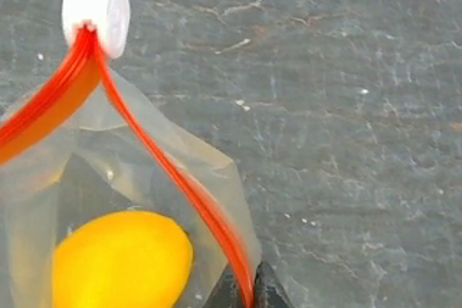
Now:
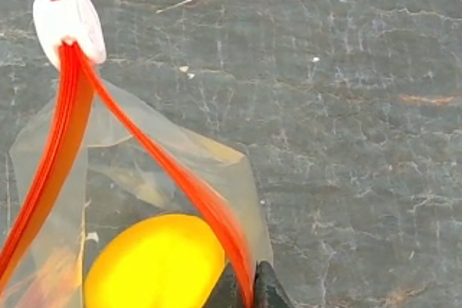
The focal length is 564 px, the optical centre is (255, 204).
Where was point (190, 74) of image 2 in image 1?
[246, 106]
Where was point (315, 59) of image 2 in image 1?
[364, 91]
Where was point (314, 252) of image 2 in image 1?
[364, 272]
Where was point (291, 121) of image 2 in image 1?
[341, 148]
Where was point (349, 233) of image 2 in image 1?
[399, 254]
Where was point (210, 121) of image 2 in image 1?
[264, 149]
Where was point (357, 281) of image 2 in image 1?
[408, 301]
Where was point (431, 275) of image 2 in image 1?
out of view
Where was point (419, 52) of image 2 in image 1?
out of view
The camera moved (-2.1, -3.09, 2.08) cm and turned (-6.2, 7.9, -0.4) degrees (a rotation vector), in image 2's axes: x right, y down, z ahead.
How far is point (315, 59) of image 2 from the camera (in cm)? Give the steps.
Same point in image 1: (364, 91)
Lens distortion: small
Corrected for the turn = (364, 91) rotated by (6.2, -7.9, 0.4) degrees = (288, 29)
Parallax in y = 29 - 59 = -30 px
Pixels from centre = 29 - 204 = -175 px
Depth = (focal length · move down - pixels from centre · move ahead) / parallax = (564 · (-3.09) - (-175) · 2.08) / (-30) = (-1742.76 - (-364)) / (-30) = -1378.76 / (-30) = 46.0 cm
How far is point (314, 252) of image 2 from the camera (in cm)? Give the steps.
Same point in image 1: (364, 272)
Lens distortion: small
Corrected for the turn = (364, 272) rotated by (6.2, -7.9, 0.4) degrees = (284, 210)
Parallax in y = 210 - 252 = -42 px
Pixels from centre = 210 - 204 = 6 px
Depth = (focal length · move down - pixels from centre · move ahead) / parallax = (564 · (-3.09) - 6 · 2.08) / (-42) = (-1742.76 - 12.48) / (-42) = -1755.24 / (-42) = 41.8 cm
